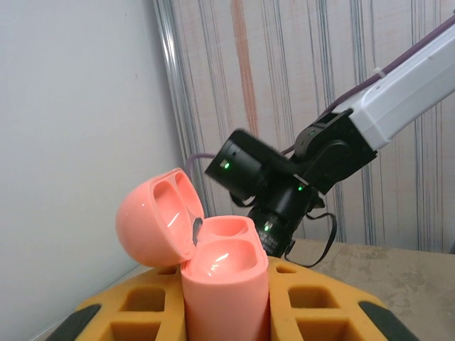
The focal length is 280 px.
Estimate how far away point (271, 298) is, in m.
0.064
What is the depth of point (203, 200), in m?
1.005
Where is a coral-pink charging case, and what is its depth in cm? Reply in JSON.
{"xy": [157, 214], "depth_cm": 6.1}
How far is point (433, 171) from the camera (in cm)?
62.7
